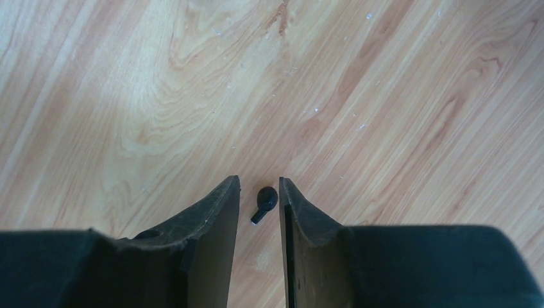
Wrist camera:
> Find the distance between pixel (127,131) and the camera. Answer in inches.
6.4 in or so.
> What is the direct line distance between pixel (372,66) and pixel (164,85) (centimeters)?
About 13.9 cm, straight-line.
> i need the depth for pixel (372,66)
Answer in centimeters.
19.2 cm, roughly.
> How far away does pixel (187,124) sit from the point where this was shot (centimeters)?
Approximately 17.1 cm.
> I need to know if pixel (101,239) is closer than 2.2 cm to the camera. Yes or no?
no
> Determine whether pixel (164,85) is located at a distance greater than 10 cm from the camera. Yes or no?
yes
